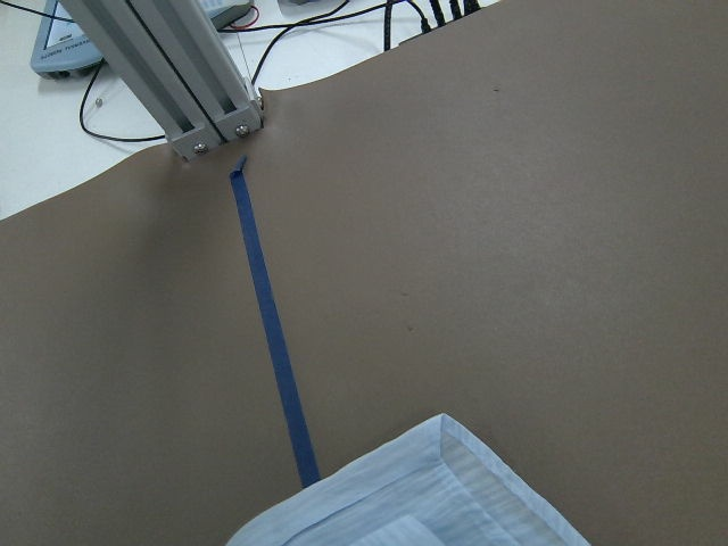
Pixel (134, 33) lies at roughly 0.30 m from the camera.
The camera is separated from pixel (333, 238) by 0.33 m.
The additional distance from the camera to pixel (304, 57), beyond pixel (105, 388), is 0.26 m.
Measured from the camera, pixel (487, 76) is 0.36 m away.
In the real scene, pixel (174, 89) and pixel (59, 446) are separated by 0.23 m, point to point.
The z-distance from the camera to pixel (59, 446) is 0.31 m.
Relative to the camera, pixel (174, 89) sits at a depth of 0.34 m.
